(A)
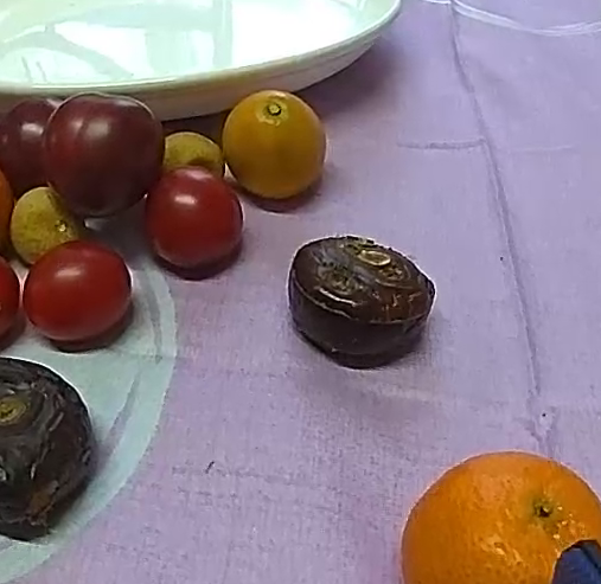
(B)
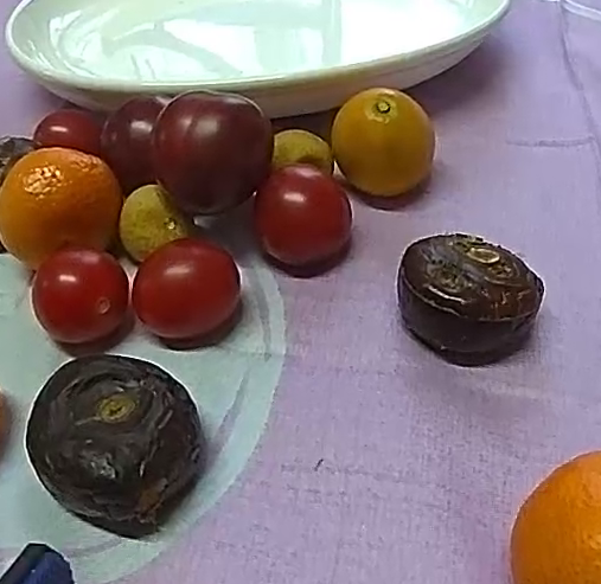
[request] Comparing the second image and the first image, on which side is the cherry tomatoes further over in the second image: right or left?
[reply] Right
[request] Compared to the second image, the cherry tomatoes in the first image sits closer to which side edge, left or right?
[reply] Left
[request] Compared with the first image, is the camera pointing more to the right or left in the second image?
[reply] Left
